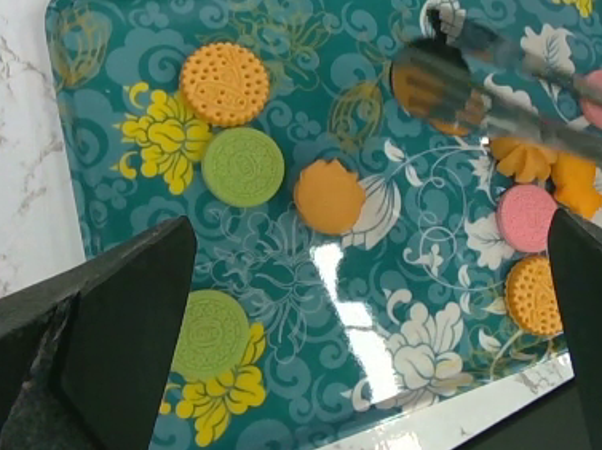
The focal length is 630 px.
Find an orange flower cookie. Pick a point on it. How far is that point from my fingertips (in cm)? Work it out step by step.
Where the fingertips would meet: at (367, 231), depth: about 14.9 cm
Orange flower cookie: at (522, 161), depth: about 39.0 cm
Ahead = object depth - fingertip depth = 39.0 - 14.9 = 24.1 cm
Right of the fingertips: about 9.4 cm
Down from the fingertips: about -1.3 cm
Total distance = sqrt(ahead^2 + right^2 + down^2) = sqrt(24.1^2 + 9.4^2 + (-1.3)^2) = 25.9 cm
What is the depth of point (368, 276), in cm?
35.8
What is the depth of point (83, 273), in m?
0.106
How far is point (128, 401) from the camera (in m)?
0.109
